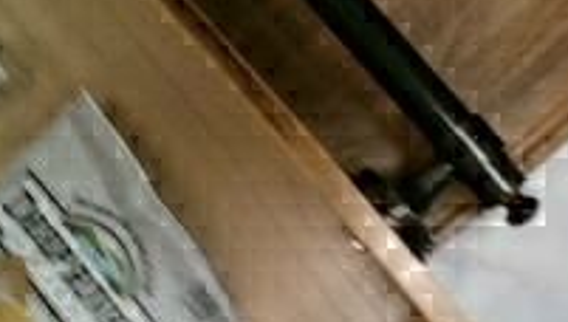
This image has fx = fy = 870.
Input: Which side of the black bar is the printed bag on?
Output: left
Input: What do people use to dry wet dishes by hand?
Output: a dish towel
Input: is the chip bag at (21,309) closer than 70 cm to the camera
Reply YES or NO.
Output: YES
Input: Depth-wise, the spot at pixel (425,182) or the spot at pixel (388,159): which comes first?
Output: spot at pixel (425,182)
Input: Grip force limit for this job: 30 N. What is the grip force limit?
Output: 30 N
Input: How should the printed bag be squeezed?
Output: gently
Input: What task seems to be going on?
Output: opening or closing a drawer
